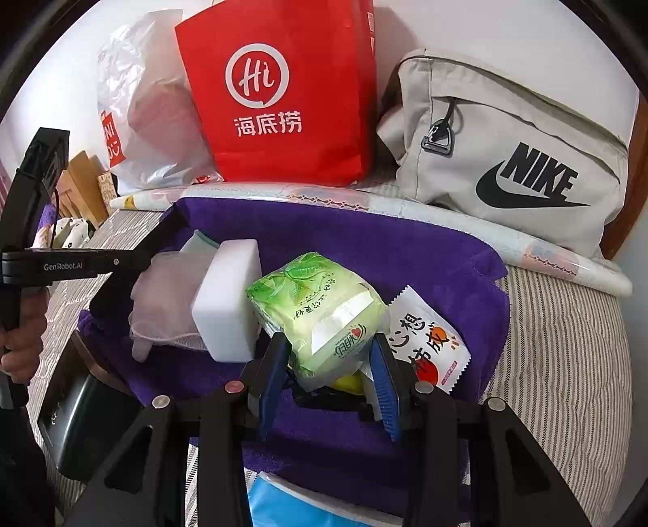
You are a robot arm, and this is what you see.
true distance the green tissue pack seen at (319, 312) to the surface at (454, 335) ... 8.7 centimeters
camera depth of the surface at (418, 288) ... 19.1 centimeters
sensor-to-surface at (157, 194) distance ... 30.1 centimeters
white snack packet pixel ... (433, 345)
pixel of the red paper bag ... (284, 89)
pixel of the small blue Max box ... can't see any small blue Max box
